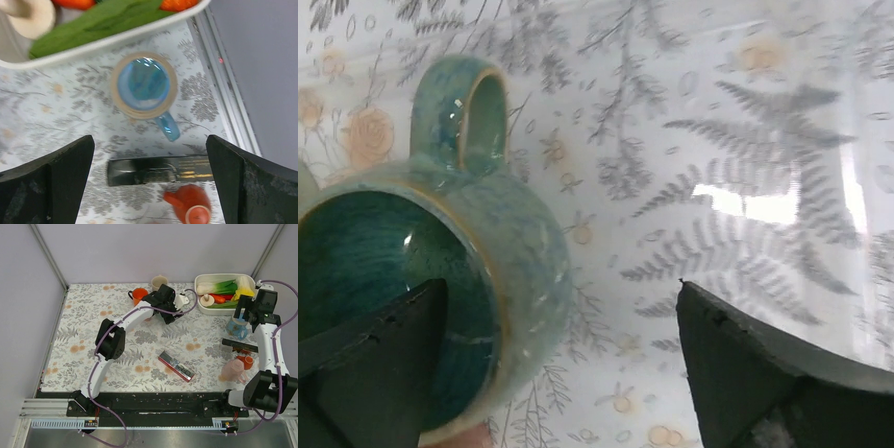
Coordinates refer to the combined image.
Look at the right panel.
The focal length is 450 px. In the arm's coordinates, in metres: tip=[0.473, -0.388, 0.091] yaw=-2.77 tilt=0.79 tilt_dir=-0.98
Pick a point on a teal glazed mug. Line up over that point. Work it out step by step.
Teal glazed mug: pixel (435, 240)
Going straight down, the gripper lands at: (593, 257)
Error right in the picture: about -0.078 m
Error up in the picture: about 0.008 m
Picture right, in the arm's axes = (cos(yaw), sin(yaw)) = (cos(-2.77), sin(-2.77)) = (-0.932, -0.363)
Picture up, in the arm's axes = (-sin(yaw), cos(yaw)) = (0.363, -0.932)
Move = error right * picture right + error up * picture up = -0.078 * (-0.932, -0.363) + 0.008 * (0.363, -0.932) = (0.076, 0.021) m
New position = tip + move = (0.473, -0.388) + (0.076, 0.021) = (0.549, -0.367) m
Distance to move = sqrt(0.076^2 + 0.021^2) = 0.079 m
Lined up before moving (within 0.02 m)? 0.079 >= 0.02, so no
